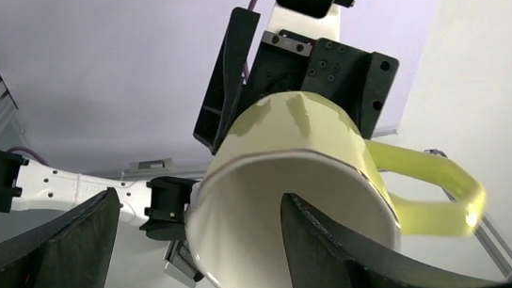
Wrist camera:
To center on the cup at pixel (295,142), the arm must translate right.
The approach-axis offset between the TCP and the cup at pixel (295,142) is 6 mm.
